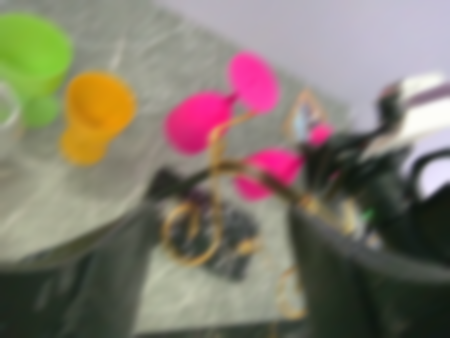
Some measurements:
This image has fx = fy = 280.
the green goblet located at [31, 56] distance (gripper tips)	0.388 m.
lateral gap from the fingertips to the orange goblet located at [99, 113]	0.193 m left.
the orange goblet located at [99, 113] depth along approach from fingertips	0.249 m.
